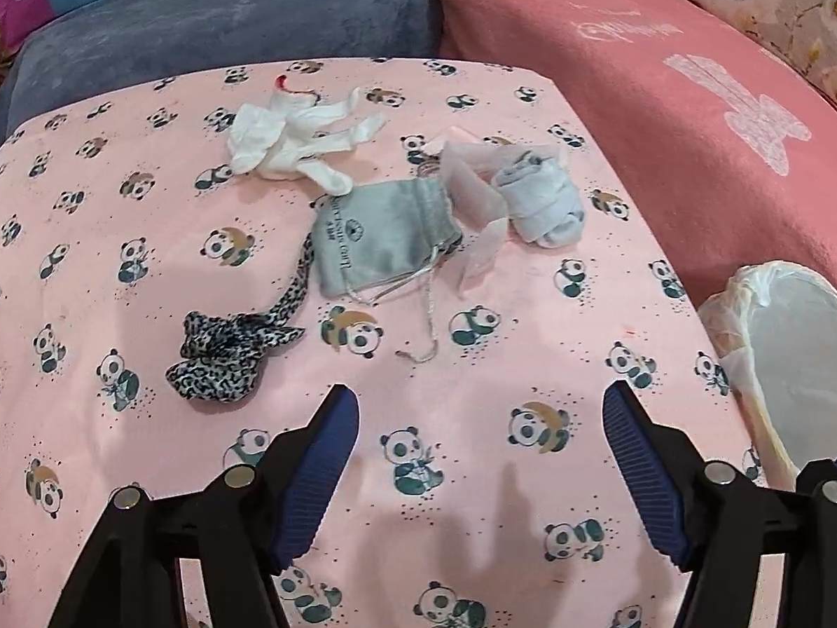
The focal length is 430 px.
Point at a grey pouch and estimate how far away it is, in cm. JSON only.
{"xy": [384, 233], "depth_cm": 26.6}
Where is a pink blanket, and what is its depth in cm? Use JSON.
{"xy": [735, 160], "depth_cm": 39.8}
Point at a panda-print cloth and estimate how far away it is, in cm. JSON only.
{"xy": [481, 575], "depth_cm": 17.3}
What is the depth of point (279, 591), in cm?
14.5
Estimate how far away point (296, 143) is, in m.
0.26
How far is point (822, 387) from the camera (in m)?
0.37
